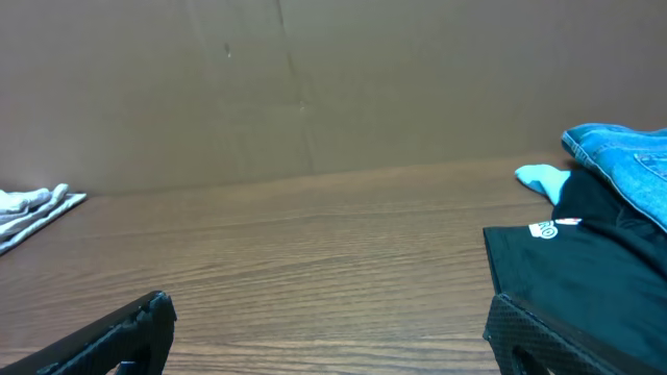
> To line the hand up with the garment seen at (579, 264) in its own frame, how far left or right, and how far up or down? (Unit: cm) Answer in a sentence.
Shift 23.8 cm to the right and 13.0 cm down.
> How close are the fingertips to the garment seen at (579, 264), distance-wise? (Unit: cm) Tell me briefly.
Around 33.1 cm, I'd say.
